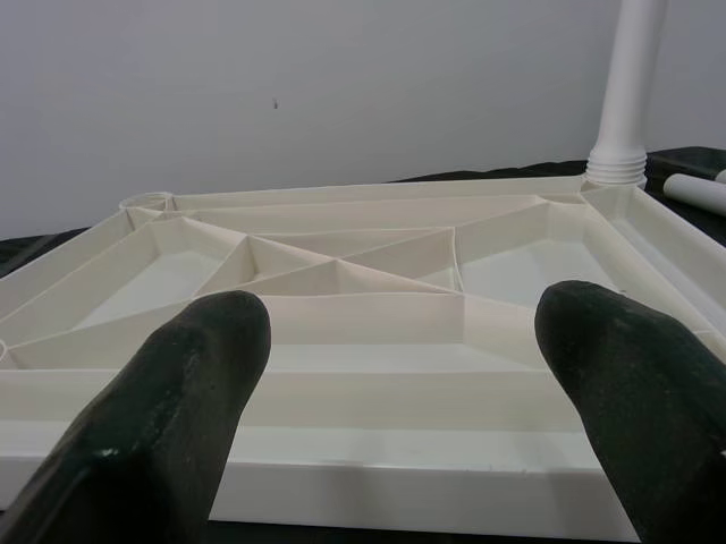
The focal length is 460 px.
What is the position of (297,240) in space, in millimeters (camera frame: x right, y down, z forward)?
(-56, -23, 367)

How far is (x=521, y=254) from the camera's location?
0.371m

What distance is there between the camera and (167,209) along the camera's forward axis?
0.466 m

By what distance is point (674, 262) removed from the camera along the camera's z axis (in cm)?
30.4

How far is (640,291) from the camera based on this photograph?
0.903ft

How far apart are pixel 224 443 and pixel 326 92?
51.4cm

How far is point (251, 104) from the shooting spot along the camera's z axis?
0.528m

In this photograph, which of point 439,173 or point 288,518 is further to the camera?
point 439,173

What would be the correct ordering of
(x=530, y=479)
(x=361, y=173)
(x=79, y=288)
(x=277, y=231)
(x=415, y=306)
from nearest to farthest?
(x=530, y=479)
(x=415, y=306)
(x=79, y=288)
(x=277, y=231)
(x=361, y=173)

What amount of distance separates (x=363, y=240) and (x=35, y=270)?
0.254m

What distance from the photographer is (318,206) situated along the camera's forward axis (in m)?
0.426

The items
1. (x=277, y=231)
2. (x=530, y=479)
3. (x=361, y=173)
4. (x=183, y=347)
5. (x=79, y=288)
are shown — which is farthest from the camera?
(x=361, y=173)

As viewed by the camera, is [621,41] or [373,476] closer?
[373,476]

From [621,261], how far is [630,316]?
263mm

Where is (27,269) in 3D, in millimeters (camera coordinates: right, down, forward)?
(-259, -1, 344)

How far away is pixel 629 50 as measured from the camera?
37.7 centimetres

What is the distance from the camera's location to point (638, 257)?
0.283 meters

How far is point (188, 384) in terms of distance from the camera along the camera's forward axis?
64 millimetres

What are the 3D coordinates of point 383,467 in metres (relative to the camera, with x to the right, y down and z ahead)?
(0.006, 0.071, 0.163)

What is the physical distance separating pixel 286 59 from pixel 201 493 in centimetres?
52.7

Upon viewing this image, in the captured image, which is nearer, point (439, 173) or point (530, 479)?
point (530, 479)

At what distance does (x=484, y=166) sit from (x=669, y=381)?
568mm
